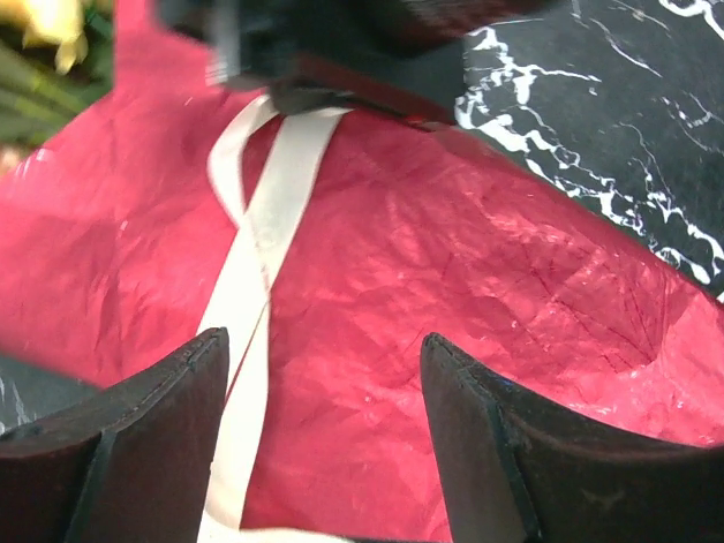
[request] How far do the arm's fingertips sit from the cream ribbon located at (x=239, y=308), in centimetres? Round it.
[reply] 10 centimetres
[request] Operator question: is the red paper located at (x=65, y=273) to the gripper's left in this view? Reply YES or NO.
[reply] YES
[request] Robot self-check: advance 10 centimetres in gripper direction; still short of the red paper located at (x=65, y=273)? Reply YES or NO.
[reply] NO
